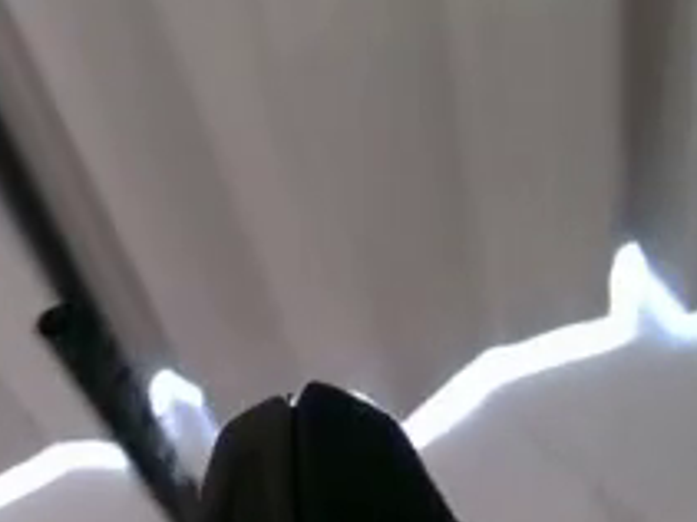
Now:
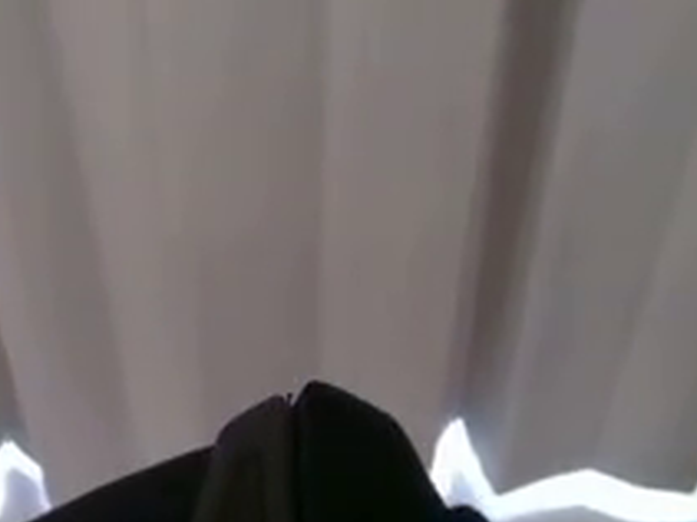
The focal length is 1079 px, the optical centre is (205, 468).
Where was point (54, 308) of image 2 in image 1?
[181, 209]
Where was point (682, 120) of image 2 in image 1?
out of view
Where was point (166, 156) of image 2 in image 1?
[266, 11]
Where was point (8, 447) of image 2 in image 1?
[161, 374]
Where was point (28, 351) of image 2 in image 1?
[163, 262]
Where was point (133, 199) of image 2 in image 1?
[240, 69]
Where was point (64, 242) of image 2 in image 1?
[178, 135]
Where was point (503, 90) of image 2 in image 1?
out of view
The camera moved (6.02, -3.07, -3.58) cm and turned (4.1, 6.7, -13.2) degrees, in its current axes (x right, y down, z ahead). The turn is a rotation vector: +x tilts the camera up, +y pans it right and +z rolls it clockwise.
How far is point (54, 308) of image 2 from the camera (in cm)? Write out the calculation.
In image 1: (181, 209)
Lens distortion: small
With the camera's turn undone = (181, 209) rotated by (-4.1, -6.7, 13.2) degrees = (107, 274)
Disparity in x = 107 - 54 = 53 px
Pixels from centre = 107 - 205 = -98 px
Depth = (focal length * move right - pixels from centre * move ahead) / disparity = (1079 * 6.02 - (-98) * (-3.58)) / 53 = (6495.58 - 350.84) / 53 = 6144.74 / 53 = 115.9 cm
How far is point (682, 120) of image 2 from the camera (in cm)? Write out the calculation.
In image 1: out of view, so can't triangulate
Depth ≈ 94.2 cm
